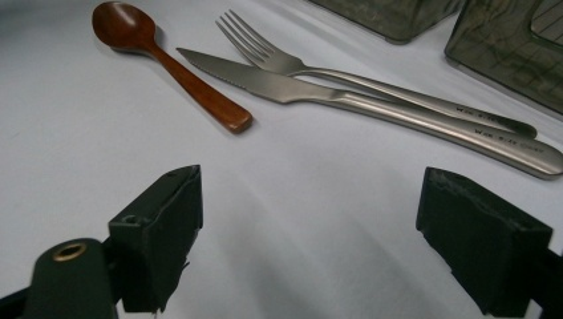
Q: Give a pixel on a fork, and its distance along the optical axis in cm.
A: (344, 76), 17.6cm
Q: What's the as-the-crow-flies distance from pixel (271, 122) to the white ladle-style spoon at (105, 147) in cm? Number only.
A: White ladle-style spoon not found.
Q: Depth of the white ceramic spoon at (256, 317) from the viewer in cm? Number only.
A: Not in view.
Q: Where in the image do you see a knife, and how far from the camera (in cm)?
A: (345, 100), 16.2cm
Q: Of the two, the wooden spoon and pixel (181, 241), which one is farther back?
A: wooden spoon
